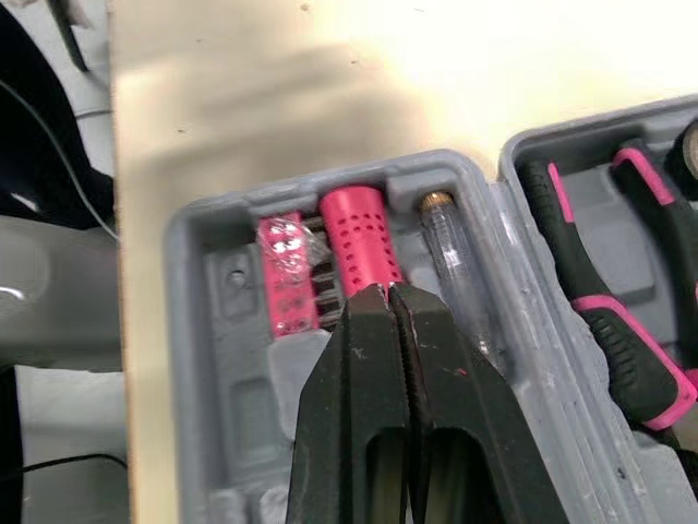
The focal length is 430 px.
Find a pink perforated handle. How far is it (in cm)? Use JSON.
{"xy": [360, 235], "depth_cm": 15.5}
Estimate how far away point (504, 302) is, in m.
0.143
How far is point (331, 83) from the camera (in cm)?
20.1
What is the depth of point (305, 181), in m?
0.161
